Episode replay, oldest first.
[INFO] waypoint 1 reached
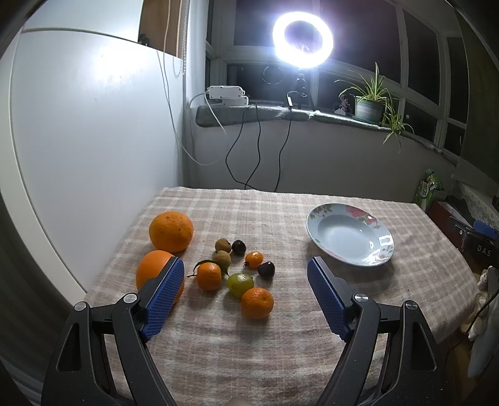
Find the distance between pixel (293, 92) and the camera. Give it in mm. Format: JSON {"answer_mm": 670}
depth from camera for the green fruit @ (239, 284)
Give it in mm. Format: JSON {"answer_mm": 225}
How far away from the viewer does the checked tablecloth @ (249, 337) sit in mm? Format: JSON {"answer_mm": 183}
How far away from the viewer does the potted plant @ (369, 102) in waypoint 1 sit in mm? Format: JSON {"answer_mm": 594}
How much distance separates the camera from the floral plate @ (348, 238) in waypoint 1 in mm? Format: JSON {"answer_mm": 327}
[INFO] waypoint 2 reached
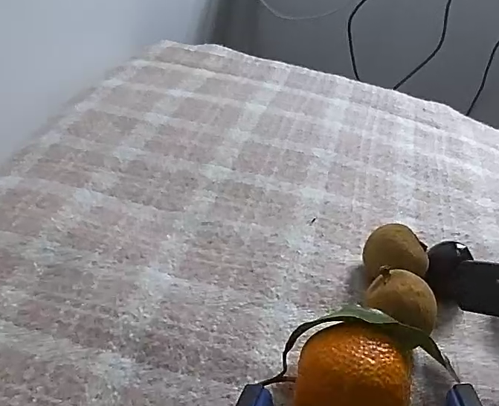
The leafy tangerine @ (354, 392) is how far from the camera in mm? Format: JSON {"answer_mm": 101}
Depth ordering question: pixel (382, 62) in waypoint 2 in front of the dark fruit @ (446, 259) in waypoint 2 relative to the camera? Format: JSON {"answer": false}
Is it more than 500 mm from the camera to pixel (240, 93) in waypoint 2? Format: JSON {"answer": false}
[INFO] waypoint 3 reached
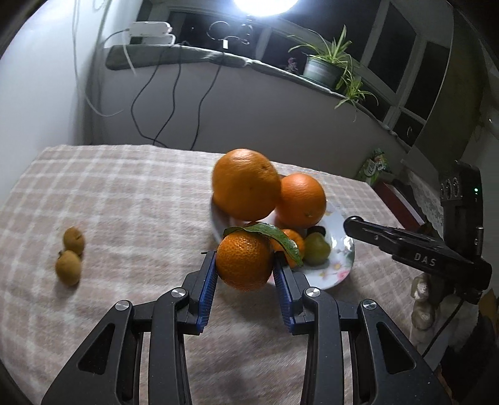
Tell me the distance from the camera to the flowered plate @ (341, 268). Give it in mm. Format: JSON {"answer_mm": 176}
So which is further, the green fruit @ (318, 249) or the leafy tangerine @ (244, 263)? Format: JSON {"answer": "green fruit"}
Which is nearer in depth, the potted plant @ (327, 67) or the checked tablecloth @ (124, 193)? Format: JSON {"answer": "checked tablecloth"}
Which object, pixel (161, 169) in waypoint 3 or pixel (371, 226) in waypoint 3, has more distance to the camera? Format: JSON {"answer": "pixel (161, 169) in waypoint 3"}
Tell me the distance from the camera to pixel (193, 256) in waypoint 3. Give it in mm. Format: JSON {"answer_mm": 175}
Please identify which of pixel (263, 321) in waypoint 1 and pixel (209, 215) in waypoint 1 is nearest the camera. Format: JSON {"answer": "pixel (263, 321) in waypoint 1"}
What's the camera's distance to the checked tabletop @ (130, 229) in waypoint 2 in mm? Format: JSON {"answer_mm": 187}
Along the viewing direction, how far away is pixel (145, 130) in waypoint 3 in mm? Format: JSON {"answer_mm": 487}
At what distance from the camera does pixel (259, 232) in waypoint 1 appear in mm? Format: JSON {"answer_mm": 348}
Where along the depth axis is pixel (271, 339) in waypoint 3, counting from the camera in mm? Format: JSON {"answer_mm": 130}
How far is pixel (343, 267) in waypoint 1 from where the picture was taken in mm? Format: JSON {"answer_mm": 273}
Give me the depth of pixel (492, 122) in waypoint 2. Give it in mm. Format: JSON {"answer_mm": 595}
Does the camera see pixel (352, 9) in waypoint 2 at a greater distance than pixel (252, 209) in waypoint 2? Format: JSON {"answer": true}
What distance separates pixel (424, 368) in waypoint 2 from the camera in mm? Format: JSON {"answer_mm": 145}
